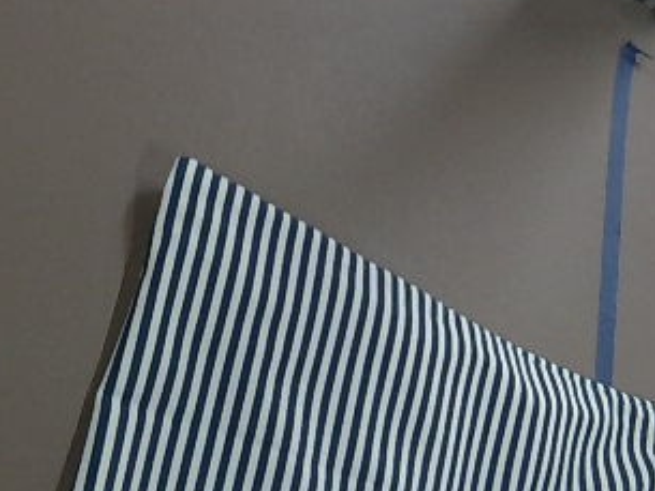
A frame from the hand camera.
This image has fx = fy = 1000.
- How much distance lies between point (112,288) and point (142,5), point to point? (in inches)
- 4.4 inches
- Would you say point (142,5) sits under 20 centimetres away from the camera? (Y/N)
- N
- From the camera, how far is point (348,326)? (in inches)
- 14.2 inches
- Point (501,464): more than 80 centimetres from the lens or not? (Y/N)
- N
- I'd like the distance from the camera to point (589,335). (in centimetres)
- 42.7 centimetres
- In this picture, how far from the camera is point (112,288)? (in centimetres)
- 32.9 centimetres
